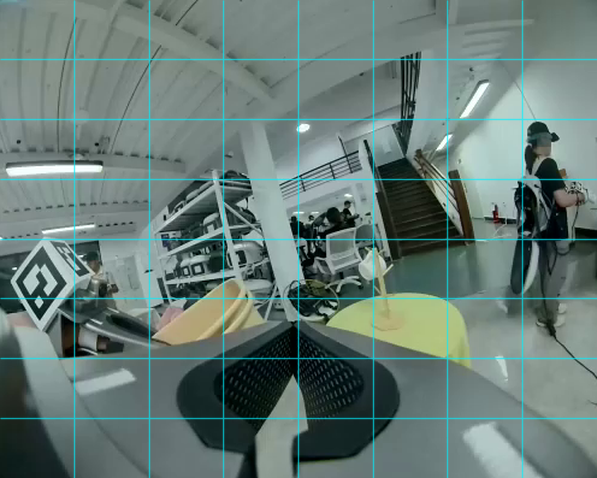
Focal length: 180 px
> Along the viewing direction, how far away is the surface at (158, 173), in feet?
8.7 feet
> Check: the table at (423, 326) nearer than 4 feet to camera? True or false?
True
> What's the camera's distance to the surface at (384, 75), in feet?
14.9 feet
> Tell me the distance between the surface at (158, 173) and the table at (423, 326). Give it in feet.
12.8 feet
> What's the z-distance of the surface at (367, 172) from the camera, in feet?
11.1 feet
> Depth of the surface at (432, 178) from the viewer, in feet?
11.9 feet
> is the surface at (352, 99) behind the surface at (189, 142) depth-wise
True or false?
True
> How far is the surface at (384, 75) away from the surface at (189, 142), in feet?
21.4 feet
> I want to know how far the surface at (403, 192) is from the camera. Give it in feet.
14.1 feet
